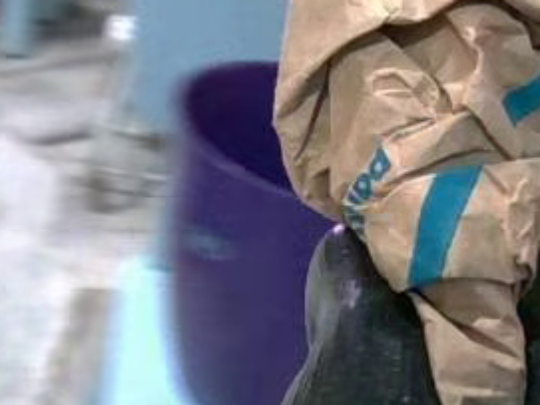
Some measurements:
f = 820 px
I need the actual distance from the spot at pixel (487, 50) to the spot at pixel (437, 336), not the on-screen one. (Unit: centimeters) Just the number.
2.9

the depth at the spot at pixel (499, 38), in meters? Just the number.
0.077

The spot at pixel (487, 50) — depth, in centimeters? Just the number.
7.6

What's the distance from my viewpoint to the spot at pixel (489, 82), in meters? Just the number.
0.075

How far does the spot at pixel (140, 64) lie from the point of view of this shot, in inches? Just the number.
35.6

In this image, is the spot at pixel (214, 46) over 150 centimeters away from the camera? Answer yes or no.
no

